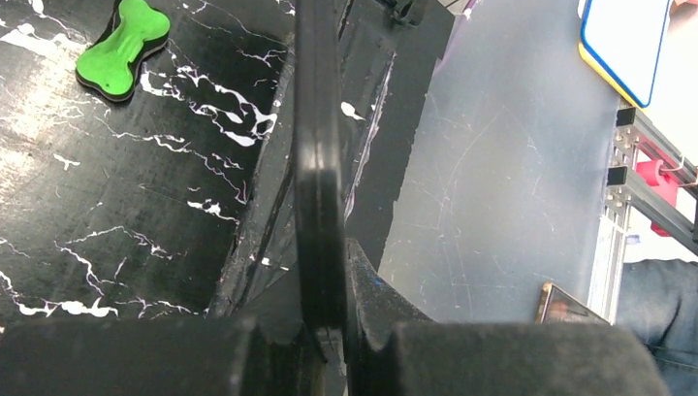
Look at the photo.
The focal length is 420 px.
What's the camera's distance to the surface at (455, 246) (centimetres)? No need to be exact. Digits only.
48
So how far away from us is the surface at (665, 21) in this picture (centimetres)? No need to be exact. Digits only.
79
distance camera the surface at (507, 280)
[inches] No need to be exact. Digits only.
21
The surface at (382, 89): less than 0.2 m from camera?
nope
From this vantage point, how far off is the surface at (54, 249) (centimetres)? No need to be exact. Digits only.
28
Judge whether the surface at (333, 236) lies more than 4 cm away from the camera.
yep
